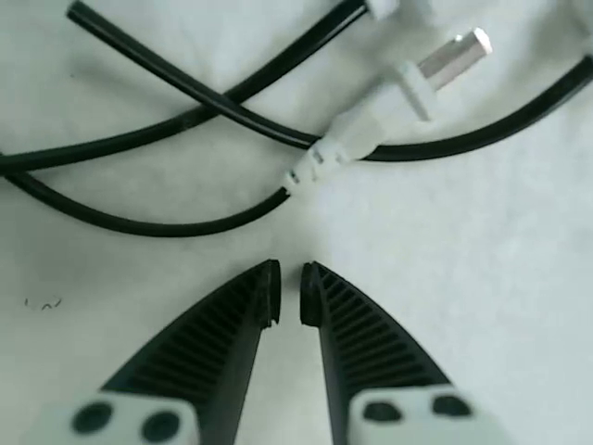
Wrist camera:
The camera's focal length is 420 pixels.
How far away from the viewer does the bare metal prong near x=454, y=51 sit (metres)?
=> In this image, the depth of the bare metal prong near x=454, y=51 is roughly 0.085 m.
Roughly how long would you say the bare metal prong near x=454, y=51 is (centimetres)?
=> Along its longest axis, the bare metal prong near x=454, y=51 measures 1.5 cm.
